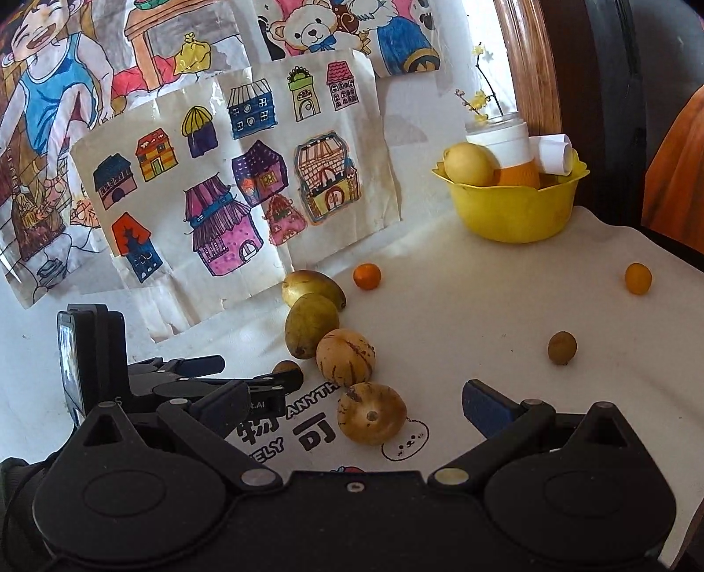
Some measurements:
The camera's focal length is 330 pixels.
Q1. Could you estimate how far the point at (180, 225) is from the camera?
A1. approx. 12.4 in

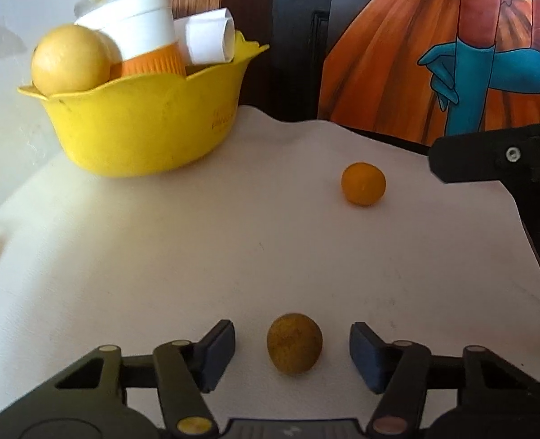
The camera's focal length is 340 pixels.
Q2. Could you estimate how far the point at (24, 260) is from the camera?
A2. approx. 7.5 in

